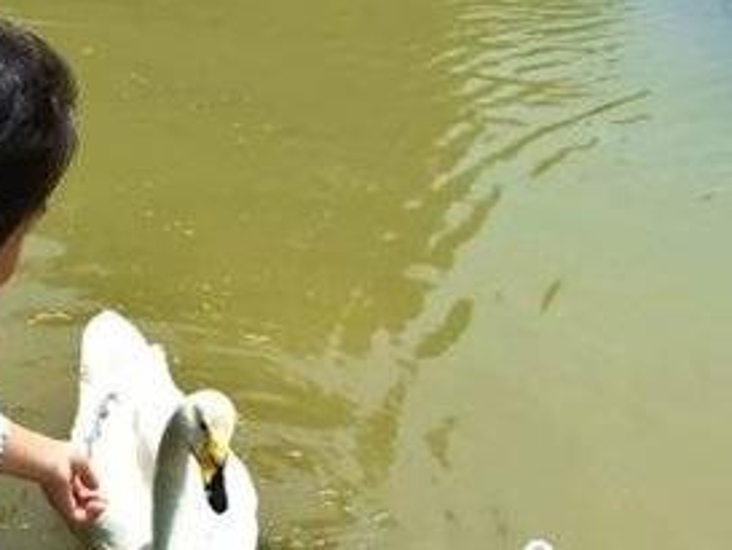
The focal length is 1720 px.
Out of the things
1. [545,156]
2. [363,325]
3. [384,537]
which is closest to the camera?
[384,537]

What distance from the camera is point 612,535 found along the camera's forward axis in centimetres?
376

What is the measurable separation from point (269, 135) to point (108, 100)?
1.65 feet

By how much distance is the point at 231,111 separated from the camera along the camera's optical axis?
5.15 metres

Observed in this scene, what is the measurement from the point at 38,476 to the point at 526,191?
110 inches

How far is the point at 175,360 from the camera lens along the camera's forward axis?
13.5 feet

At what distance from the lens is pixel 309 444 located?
3.88 meters

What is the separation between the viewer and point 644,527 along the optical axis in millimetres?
3790

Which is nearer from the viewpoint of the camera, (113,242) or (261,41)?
(113,242)

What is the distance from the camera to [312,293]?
4435mm

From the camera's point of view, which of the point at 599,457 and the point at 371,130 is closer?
the point at 599,457

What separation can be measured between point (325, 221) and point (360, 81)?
32.3 inches

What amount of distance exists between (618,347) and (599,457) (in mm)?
452

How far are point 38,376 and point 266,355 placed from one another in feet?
1.84

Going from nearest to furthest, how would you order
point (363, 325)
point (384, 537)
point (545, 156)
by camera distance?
point (384, 537), point (363, 325), point (545, 156)

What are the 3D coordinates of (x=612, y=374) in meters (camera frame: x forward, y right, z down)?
(4.24, 0.60, 0.24)

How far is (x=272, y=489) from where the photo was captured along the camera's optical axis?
3.74m

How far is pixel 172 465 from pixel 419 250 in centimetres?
159

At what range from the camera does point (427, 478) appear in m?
3.82

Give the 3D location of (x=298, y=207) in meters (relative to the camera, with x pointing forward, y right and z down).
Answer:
(4.78, -0.19, -0.19)

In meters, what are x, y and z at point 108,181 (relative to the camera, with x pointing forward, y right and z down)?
(4.76, -0.72, -0.26)

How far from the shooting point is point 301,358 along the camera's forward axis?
4.18 m
